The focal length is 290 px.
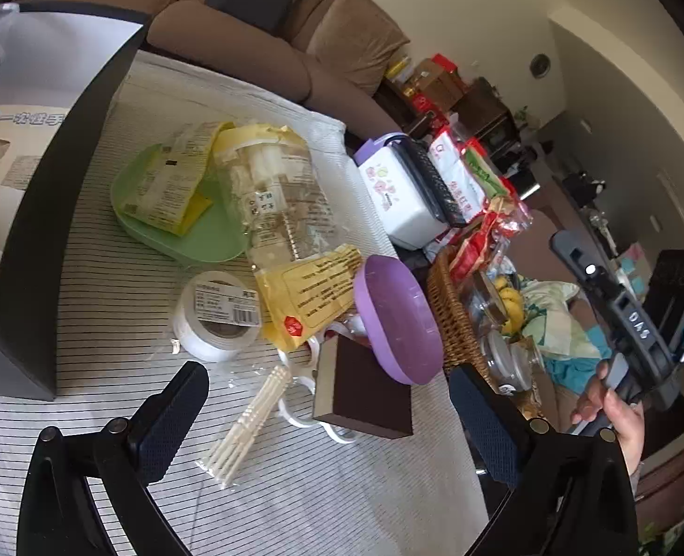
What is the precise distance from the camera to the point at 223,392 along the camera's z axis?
0.560ft

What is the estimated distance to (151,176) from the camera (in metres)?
0.185

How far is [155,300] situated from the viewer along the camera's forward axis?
0.170 meters

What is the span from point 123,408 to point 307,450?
0.452 ft

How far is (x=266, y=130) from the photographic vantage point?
0.235 m

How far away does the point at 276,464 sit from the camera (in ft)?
0.563

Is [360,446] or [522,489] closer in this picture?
[522,489]

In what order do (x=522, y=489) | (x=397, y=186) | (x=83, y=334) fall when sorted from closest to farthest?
(x=522, y=489) < (x=83, y=334) < (x=397, y=186)

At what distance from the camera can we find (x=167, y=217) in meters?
0.181

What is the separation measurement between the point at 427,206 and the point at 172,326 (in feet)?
1.160

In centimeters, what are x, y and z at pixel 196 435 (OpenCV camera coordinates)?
(-9.0, 9.8, 14.5)

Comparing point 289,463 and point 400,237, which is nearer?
point 289,463

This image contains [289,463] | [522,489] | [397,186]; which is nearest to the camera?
[522,489]

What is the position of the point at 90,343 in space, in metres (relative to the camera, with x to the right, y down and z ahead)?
(-0.152, 0.039, 0.123)

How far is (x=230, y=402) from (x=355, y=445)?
0.121m

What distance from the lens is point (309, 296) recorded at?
21.6cm

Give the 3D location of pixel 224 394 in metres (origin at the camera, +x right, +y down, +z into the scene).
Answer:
(-0.078, 0.077, 0.171)

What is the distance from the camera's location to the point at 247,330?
0.179 meters

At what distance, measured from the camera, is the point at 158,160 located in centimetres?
19.5

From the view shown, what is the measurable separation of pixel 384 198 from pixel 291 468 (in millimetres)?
377

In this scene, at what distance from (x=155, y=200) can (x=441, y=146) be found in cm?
45.2

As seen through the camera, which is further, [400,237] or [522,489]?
[400,237]

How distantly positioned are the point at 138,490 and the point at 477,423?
9.9cm
